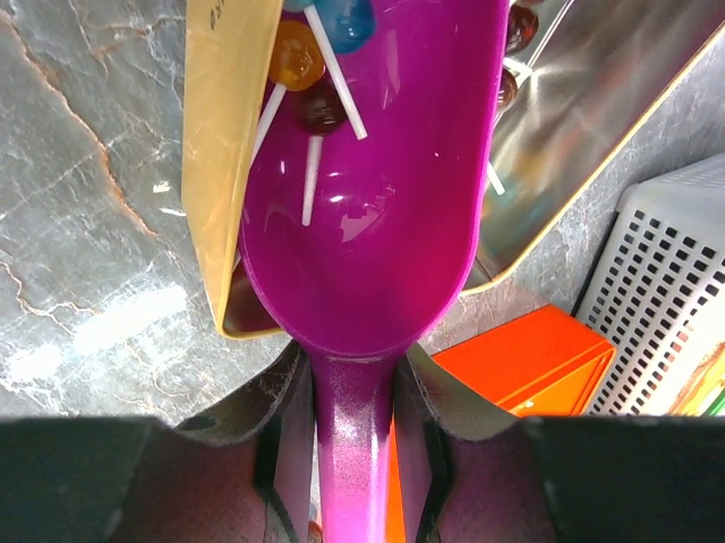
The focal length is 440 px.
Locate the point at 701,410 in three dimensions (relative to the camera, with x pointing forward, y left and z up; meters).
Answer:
(0.367, -0.286, -0.115)

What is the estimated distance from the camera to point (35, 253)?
5.14 inches

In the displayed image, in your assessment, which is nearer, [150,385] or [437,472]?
[437,472]

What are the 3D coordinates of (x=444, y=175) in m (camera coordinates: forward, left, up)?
(0.121, -0.023, 0.027)

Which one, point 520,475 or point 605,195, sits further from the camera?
point 605,195

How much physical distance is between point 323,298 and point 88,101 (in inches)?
3.28

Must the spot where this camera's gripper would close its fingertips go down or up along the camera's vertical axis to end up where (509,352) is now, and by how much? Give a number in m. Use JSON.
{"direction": "down", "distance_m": 0.036}

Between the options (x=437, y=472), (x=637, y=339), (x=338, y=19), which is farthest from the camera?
(x=637, y=339)

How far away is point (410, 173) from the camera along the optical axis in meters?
0.13

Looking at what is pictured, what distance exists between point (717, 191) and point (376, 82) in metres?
0.30

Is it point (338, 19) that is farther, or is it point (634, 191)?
point (634, 191)

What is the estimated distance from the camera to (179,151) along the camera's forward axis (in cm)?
13.9

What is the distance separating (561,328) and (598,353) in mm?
32

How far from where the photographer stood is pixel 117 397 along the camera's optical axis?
0.567 ft

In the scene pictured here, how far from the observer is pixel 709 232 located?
0.29 m

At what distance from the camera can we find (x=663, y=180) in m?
0.34

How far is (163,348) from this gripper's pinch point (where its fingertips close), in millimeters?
80

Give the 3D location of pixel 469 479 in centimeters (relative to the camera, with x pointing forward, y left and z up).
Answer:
(5.0, -1.2, -2.3)

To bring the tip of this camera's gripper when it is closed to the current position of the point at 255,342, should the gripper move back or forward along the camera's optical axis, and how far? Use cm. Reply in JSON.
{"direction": "forward", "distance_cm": 5.1}

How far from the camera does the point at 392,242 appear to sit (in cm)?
12.8

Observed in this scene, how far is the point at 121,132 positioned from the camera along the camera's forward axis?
12.8 centimetres

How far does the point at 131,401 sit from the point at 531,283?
0.28m

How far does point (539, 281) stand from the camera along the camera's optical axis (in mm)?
342

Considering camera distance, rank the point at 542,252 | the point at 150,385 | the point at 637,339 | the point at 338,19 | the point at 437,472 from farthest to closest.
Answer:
1. the point at 637,339
2. the point at 542,252
3. the point at 150,385
4. the point at 338,19
5. the point at 437,472

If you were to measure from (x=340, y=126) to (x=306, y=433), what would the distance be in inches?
3.39

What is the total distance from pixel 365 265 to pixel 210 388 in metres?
0.11

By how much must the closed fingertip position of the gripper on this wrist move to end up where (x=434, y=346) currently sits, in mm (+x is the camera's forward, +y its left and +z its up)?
(150, -52, -29)
